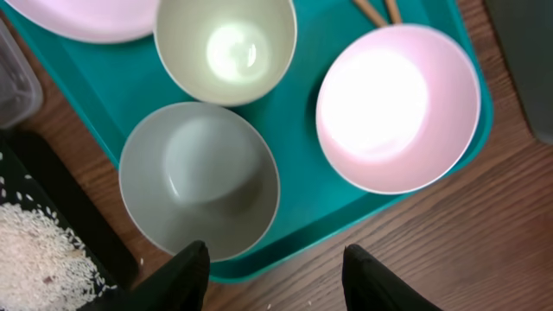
the spot at (352, 238) distance to camera: 276 mm
the spot at (176, 269) distance to camera: 71 mm
the spot at (73, 116) distance to camera: 239 mm
the spot at (302, 181) distance to camera: 257 mm
the spot at (148, 119) distance to camera: 190 mm
the spot at (221, 277) distance to camera: 260 mm
the spot at (334, 182) z distance from camera: 258 mm
the spot at (334, 182) to the spot at (73, 116) dist: 236 mm
